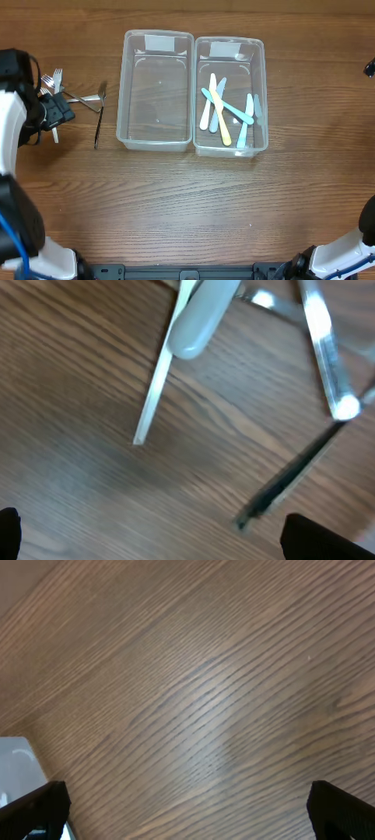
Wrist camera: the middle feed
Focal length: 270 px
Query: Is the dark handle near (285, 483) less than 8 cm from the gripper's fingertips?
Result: no
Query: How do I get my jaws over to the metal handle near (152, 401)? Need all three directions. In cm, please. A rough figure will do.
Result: right 0 cm, then up 1 cm, then forward 10 cm
